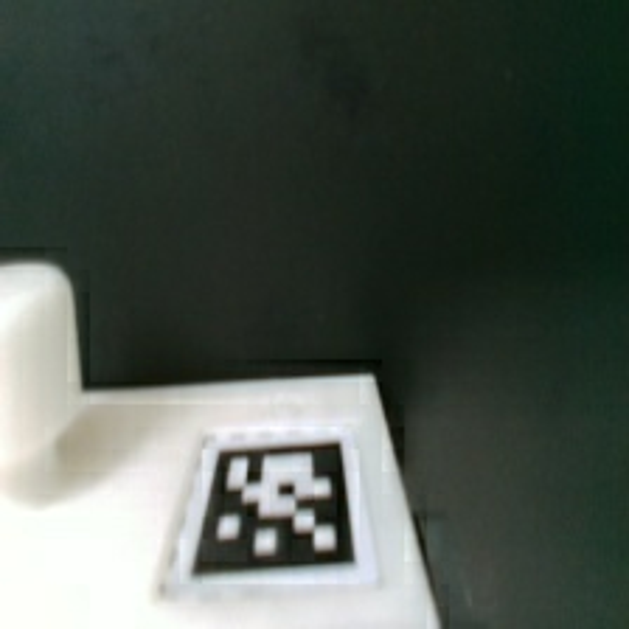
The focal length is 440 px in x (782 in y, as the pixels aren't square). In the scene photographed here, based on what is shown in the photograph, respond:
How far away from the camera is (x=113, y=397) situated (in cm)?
8.7

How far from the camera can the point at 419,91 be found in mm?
84

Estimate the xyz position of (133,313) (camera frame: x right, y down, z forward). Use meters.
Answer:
(-0.036, 0.000, 0.087)

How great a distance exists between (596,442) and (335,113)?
0.231ft

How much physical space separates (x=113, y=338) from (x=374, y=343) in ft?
0.171

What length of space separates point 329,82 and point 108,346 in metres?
0.052

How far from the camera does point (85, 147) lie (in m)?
0.082

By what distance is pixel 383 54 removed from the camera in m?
0.083

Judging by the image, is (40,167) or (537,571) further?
(537,571)

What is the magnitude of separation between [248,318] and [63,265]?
35 millimetres

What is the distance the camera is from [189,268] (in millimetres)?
87

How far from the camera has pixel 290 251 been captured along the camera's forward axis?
0.286 ft

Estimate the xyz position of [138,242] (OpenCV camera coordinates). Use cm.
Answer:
(-3.4, -0.7, 8.5)

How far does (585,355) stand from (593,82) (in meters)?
0.032

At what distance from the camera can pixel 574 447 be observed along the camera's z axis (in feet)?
0.321

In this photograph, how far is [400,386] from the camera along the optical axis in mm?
93

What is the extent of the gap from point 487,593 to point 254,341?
0.063 meters

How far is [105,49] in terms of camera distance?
0.080m

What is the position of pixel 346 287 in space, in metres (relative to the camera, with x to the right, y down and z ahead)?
(0.006, -0.002, 0.089)

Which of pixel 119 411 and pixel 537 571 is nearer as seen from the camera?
pixel 119 411

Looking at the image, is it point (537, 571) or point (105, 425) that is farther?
point (537, 571)
